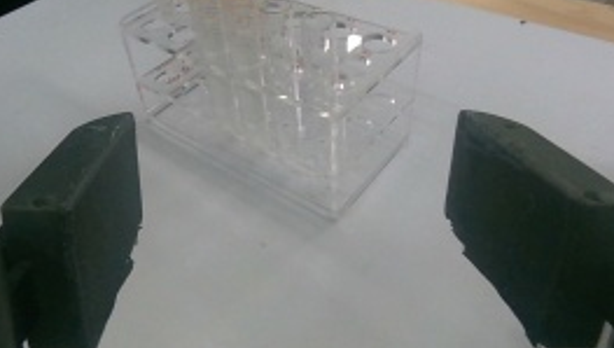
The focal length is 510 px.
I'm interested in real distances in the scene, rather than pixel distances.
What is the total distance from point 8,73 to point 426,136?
0.324m

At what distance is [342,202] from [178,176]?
100 millimetres

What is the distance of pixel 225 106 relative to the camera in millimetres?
281

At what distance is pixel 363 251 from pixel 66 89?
25.4 cm

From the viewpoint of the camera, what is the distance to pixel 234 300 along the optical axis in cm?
24.1

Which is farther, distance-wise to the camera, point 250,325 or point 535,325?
point 250,325

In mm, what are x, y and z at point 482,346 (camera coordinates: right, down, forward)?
(73, 73, 224)

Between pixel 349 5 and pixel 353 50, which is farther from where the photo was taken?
pixel 349 5

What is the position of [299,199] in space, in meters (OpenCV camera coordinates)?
(-0.004, 0.014, 0.284)

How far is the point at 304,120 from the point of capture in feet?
0.805

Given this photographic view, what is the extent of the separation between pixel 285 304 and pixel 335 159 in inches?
2.83

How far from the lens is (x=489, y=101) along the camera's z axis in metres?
0.341

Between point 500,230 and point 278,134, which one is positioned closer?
point 500,230

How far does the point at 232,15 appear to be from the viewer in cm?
23.1

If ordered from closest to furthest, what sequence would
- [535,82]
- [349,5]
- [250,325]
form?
[250,325], [535,82], [349,5]

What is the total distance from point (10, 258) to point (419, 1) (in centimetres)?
42.7

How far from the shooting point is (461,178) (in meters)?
0.100

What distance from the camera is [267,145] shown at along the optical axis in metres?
0.281

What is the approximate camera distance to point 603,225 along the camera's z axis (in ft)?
0.244

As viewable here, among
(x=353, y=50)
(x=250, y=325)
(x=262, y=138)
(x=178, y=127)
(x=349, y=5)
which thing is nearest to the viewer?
(x=250, y=325)

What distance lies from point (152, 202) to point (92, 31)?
0.733ft

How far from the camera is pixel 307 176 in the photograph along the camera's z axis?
27.4 centimetres

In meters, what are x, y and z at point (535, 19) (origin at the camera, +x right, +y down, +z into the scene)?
(0.196, -0.133, 0.450)
